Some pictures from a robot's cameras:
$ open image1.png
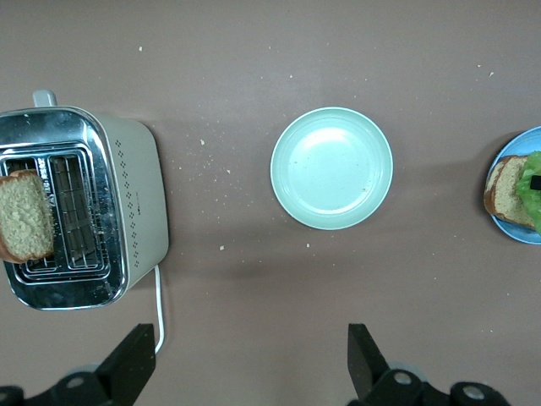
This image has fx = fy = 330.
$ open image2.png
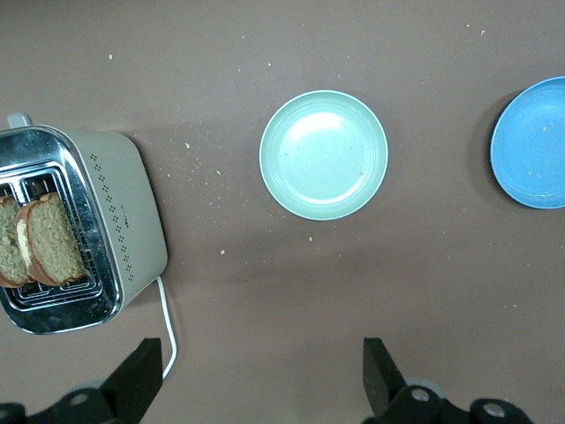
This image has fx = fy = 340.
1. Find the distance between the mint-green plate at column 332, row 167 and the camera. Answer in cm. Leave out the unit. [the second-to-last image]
54.8
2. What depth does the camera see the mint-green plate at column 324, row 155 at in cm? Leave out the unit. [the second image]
54.5
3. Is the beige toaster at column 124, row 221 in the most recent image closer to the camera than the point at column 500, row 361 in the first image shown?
yes
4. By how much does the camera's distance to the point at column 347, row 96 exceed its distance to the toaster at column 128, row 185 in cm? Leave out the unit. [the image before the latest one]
11.7
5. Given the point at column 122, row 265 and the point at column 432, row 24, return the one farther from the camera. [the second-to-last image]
point at column 432, row 24
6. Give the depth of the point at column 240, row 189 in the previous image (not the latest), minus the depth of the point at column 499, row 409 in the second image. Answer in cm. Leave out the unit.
46.8
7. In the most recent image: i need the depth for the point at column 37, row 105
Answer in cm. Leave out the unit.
54.4
